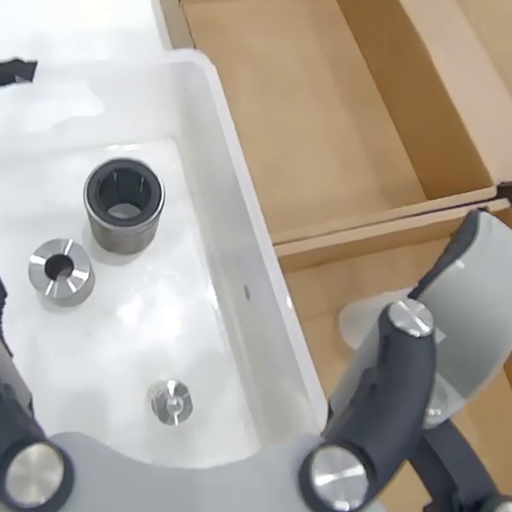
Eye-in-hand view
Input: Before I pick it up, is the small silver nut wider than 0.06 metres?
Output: no
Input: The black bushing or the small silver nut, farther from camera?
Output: the black bushing
